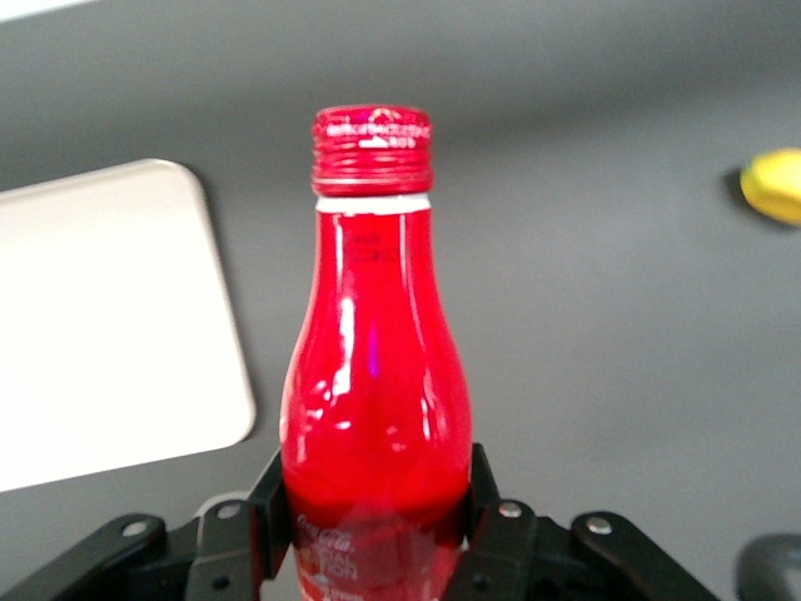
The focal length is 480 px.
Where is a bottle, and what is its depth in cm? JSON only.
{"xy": [377, 426], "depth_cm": 11.4}
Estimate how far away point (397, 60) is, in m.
0.42
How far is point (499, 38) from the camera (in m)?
0.42
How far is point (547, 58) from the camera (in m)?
0.42
